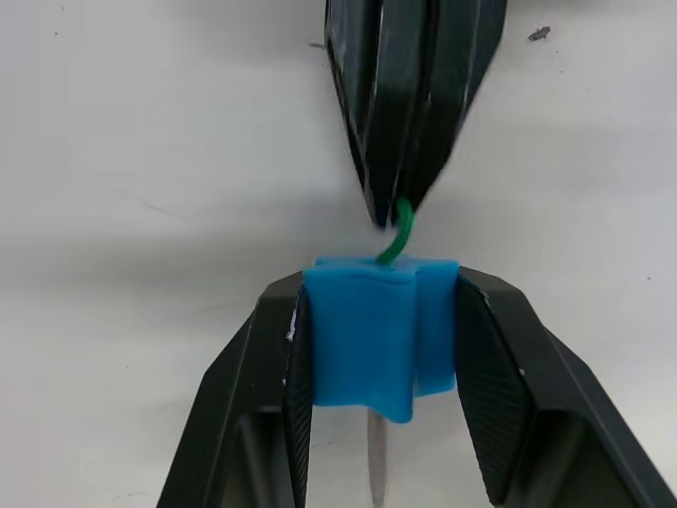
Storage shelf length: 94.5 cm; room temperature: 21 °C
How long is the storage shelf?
94.5 cm
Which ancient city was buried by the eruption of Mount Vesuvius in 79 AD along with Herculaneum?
Pompeii
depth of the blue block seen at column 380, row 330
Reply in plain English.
The depth is 8.2 cm.
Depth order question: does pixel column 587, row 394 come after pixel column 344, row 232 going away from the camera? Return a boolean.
false
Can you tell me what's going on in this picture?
Black gripper fingers are holding a blue object with a green piece sticking out of it, in front of another dark pointed tool and above a pale, slightly marked surface.
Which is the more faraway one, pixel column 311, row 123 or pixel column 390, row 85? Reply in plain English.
I'd go with pixel column 311, row 123.
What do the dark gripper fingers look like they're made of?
Black plastic, by the look of it
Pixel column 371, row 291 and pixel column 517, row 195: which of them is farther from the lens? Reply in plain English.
It's pixel column 517, row 195.
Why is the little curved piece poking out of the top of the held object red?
It's actually green, not red.
